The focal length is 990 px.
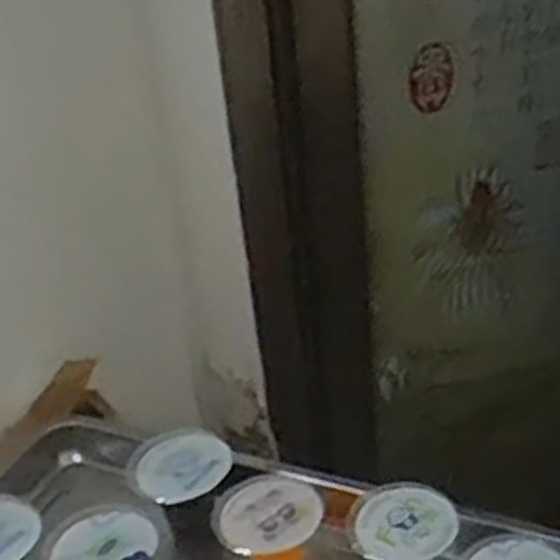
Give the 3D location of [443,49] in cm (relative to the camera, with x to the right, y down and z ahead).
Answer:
(23.2, -32.4, 141.6)

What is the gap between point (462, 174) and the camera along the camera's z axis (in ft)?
4.87

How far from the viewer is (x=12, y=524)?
0.89 meters

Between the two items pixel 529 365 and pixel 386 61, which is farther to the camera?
pixel 529 365

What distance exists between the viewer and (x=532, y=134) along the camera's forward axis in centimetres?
145.0

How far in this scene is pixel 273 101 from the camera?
1.33m

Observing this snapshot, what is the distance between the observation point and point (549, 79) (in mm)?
1412

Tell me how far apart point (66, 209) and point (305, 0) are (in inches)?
17.14

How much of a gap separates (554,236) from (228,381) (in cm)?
55.4

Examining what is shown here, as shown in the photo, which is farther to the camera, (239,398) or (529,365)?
(529,365)

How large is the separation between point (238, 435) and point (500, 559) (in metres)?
0.80

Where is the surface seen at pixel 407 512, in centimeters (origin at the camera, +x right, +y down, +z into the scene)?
(10.7, 19.7, 82.5)

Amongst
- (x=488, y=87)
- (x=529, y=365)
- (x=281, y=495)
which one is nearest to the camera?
(x=281, y=495)

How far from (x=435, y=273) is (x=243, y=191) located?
0.35m

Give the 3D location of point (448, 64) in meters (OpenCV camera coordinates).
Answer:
(0.241, -0.305, 1.425)

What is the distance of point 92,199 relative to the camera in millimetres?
1418

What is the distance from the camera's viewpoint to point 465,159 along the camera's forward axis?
149.0cm

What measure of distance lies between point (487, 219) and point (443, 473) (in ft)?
1.49

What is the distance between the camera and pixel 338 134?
56.10 inches

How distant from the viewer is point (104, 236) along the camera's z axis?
1.43 m

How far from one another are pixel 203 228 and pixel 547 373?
74.1 cm

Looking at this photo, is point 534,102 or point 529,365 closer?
point 534,102

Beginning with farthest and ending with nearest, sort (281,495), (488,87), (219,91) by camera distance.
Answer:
(488,87)
(219,91)
(281,495)
